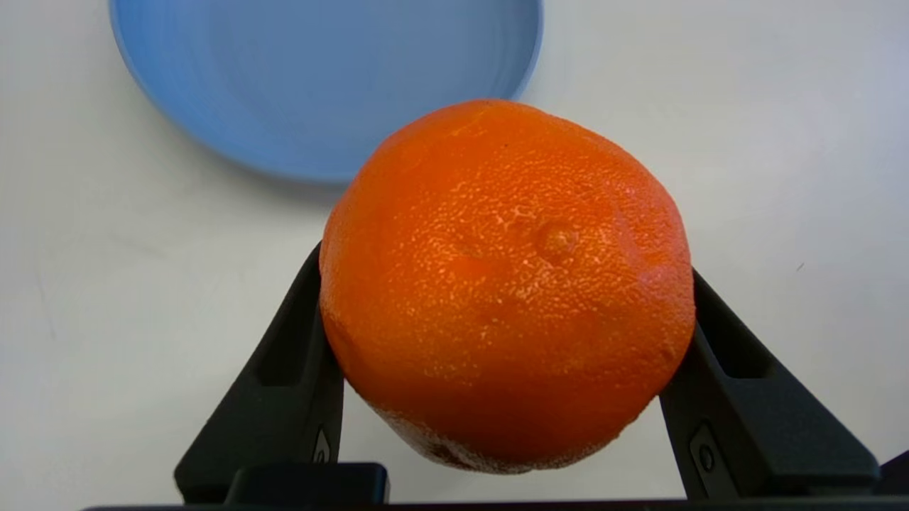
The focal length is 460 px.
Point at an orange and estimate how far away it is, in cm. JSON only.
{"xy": [506, 299], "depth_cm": 6.2}
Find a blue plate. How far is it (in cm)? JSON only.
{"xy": [288, 79], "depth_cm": 22.9}
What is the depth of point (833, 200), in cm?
26.4
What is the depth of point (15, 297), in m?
0.19
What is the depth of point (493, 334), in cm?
6.1
